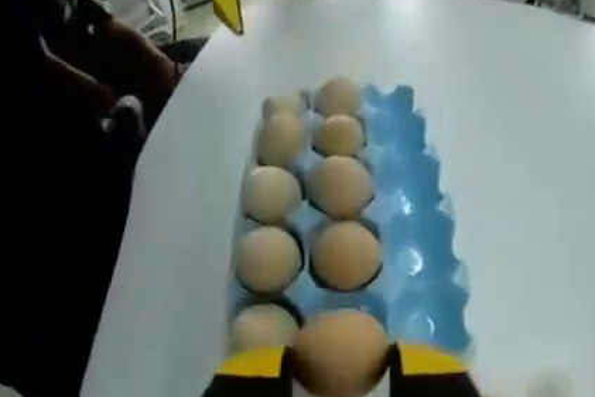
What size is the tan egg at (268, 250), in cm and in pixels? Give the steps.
True size ≈ 3.8 cm
Opposite edges: (268, 226), (268, 291)
Apparent size = 291 - 226 = 65 px
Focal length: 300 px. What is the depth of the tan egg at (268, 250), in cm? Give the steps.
Depth = focal length · true size / apparent size = 300 · 3.8 / 65 = 17.5 cm
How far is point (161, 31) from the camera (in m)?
0.896
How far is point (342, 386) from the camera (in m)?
0.091
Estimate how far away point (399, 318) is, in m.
0.156
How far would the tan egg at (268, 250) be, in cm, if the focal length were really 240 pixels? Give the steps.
Depth = focal length · true size / apparent size = 240 · 3.8 / 65 = 14.0 cm
